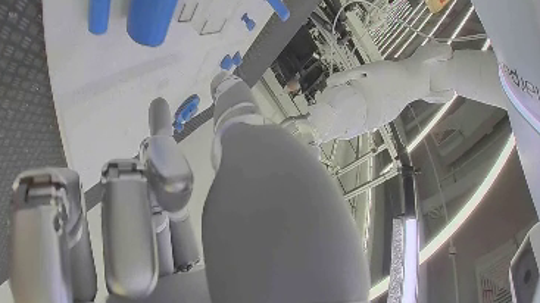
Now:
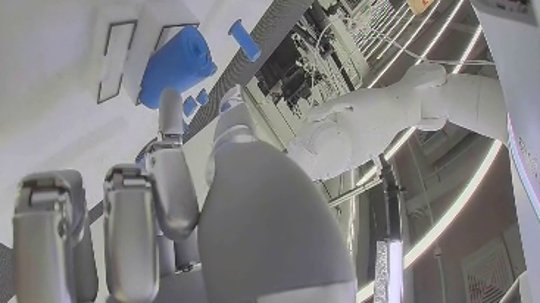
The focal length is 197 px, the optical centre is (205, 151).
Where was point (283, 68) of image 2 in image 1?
[300, 60]
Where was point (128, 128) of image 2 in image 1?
[180, 66]
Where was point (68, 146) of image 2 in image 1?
[139, 60]
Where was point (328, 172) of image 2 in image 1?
[346, 130]
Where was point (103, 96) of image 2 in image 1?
[181, 14]
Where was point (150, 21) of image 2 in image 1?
out of view
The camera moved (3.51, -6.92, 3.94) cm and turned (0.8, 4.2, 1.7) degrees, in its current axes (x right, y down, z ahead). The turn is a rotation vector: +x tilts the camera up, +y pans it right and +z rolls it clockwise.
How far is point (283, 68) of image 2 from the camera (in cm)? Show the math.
In image 1: (300, 60)
Lens distortion: too large to triangulate
Estimated depth ≈ 176.7 cm
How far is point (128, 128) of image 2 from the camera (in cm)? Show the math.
In image 1: (180, 66)
Lens distortion: too large to triangulate
Estimated depth ≈ 22.7 cm
